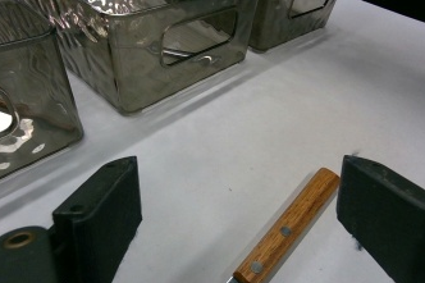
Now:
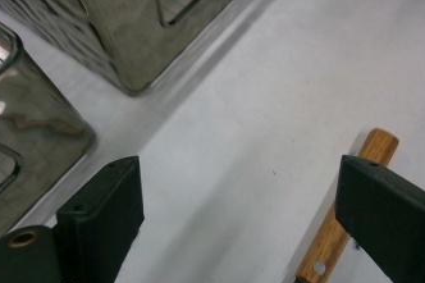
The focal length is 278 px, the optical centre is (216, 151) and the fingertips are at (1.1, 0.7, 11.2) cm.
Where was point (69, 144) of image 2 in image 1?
[57, 135]
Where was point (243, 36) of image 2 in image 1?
[225, 93]
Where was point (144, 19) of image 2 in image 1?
[147, 54]
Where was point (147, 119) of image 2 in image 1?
[131, 133]
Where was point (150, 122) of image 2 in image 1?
[133, 135]
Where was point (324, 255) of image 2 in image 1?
[262, 256]
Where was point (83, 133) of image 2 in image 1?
[74, 130]
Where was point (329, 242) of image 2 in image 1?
[269, 247]
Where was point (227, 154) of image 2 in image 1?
[192, 169]
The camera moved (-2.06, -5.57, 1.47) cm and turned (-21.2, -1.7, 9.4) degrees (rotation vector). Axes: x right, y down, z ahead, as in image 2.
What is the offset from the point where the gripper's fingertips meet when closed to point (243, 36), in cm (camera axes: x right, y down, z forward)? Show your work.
Match in image 1: (225, 93)
Lens distortion: small
Without the rotation = (225, 93) rotated by (21.2, 1.7, -9.4) degrees = (215, -31)
Shift in y = -31 − 36 = -67 px
Pixels from centre = -31 − 151 = -182 px
Depth = (focal length × move down − pixels from centre × move ahead) ÷ shift = (278 × (-5.57) − (-182) × 1.47) ÷ (-67) = (-1548.46 − (-267.54)) ÷ (-67) = -1280.92 ÷ (-67) = 19.1 cm
Right of the camera = (x − centre x) × depth ÷ focal length = (243 − 216) × 19.1 ÷ 278 = 1.9 cm
Down from the camera = (y − centre y) × depth ÷ focal length = (36 − 151) × 19.1 ÷ 278 = -7.9 cm
Offset = (right, down, depth) − fingertips = (1.9, -7.9, 19.1) − (1.1, 0.7, 11.2) = (0.8, -8.6, 7.9) cm
Would closing now pinch that exact spot? no
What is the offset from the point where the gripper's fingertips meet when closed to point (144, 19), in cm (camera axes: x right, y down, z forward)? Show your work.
Match in image 1: (147, 54)
Lens distortion: small
Without the rotation = (147, 54) rotated by (21.2, 1.7, -9.4) degrees = (113, -67)
Shift in y = -67 − 19 = -86 px
Pixels from centre = -67 − 151 = -218 px
Depth = (focal length × move down − pixels from centre × move ahead) ÷ shift = (278 × (-5.57) − (-218) × 1.47) ÷ (-86) = (-1548.46 − (-320.46)) ÷ (-86) = -1228 ÷ (-86) = 14.3 cm
Right of the camera = (x − centre x) × depth ÷ focal length = (144 − 216) × 14.3 ÷ 278 = -3.7 cm
Down from the camera = (y − centre y) × depth ÷ focal length = (19 − 151) × 14.3 ÷ 278 = -6.8 cm
Offset = (right, down, depth) − fingertips = (-3.7, -6.8, 14.3) − (1.1, 0.7, 11.2) = (-4.8, -7.5, 3.1) cm
Would closing now pinch that exact spot? no
